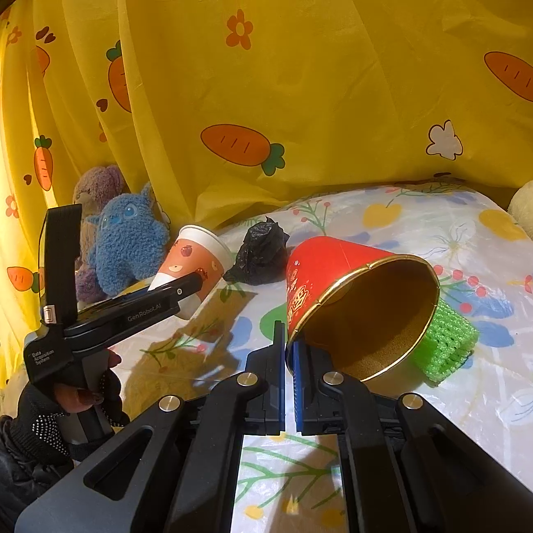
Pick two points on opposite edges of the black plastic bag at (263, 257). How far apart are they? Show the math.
Physical size ≈ 8.2 cm
Endpoints: (249, 284), (280, 227)
Size in the image = √((280 − 249)² + (284 − 227)²) = 65 px
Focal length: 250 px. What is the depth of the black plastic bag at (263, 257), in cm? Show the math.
Distance = focal length × physical size / size in the image = 250 × 8.2 / 65 = 31.5 cm
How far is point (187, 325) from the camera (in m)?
0.298
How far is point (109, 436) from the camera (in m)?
0.126
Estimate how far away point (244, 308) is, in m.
0.293
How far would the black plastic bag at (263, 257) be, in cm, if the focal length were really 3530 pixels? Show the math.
Distance = focal length × physical size / size in the image = 3530 × 8.2 / 65 = 445.3 cm
